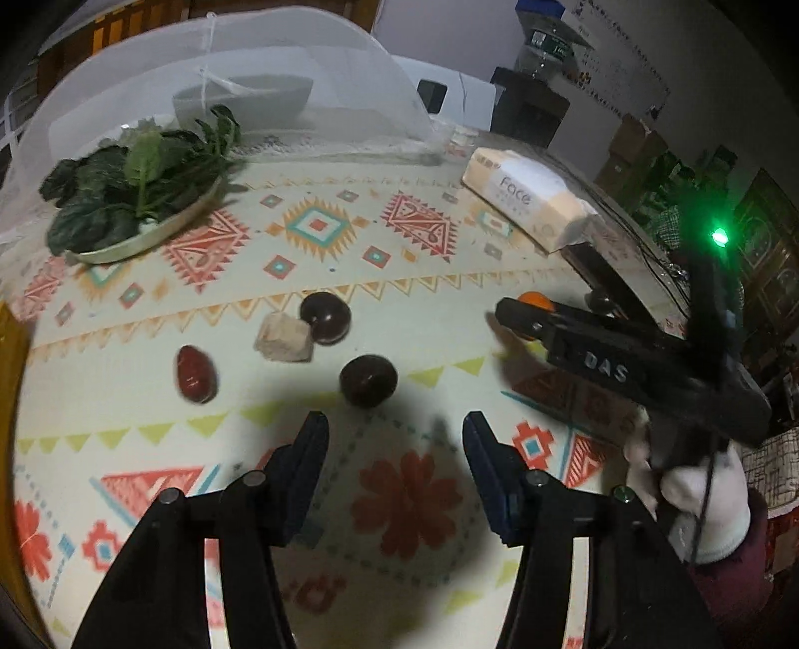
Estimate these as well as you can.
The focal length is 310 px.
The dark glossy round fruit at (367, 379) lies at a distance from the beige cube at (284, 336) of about 4cm.
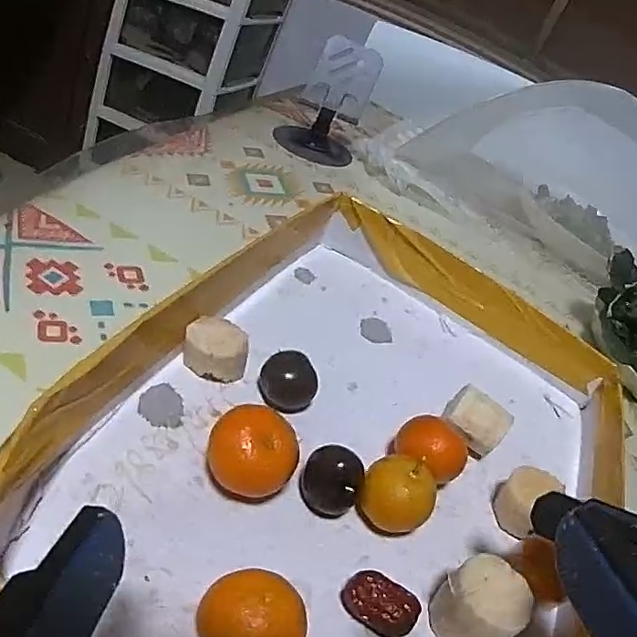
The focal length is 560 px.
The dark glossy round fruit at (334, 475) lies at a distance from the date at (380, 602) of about 5cm.
